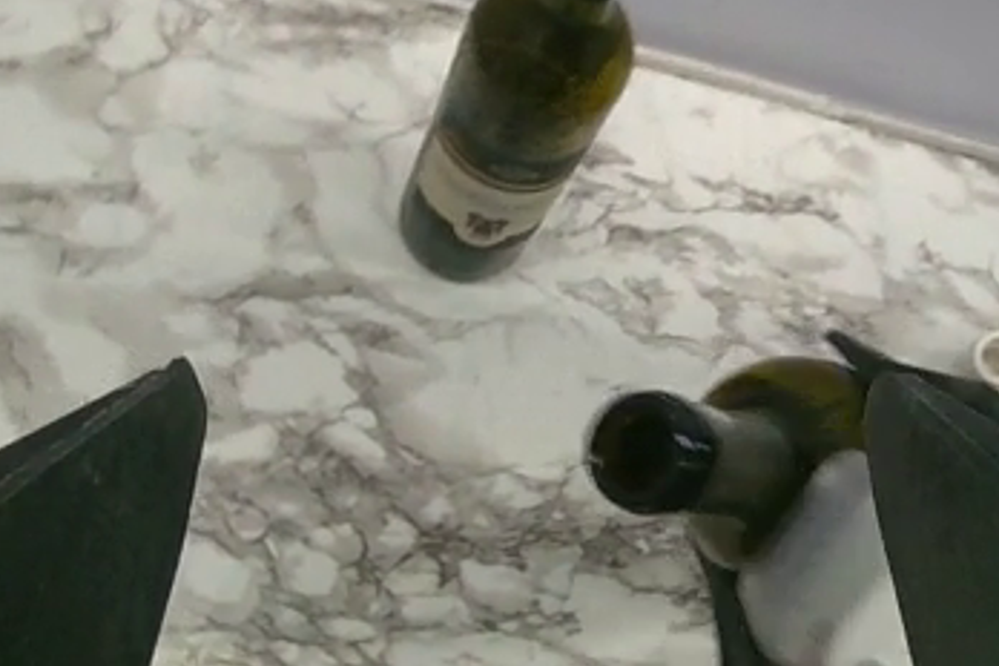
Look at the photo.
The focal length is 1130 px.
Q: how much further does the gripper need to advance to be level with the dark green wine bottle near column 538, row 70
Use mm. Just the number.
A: 274
